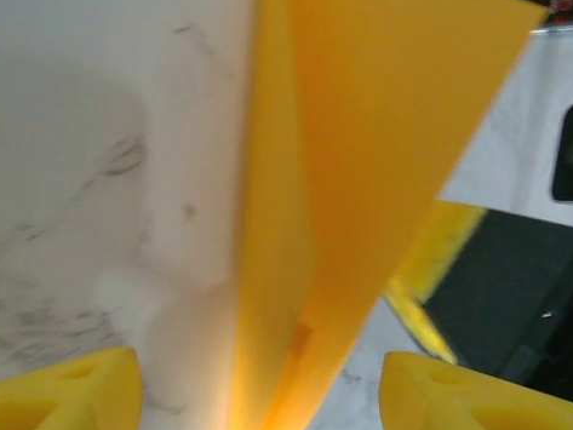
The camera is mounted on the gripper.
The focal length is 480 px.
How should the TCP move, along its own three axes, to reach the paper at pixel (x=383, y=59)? right by 1.2 inches, then up by 2.0 inches, then forward by 2.2 inches
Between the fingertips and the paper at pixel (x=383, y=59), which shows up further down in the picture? the fingertips
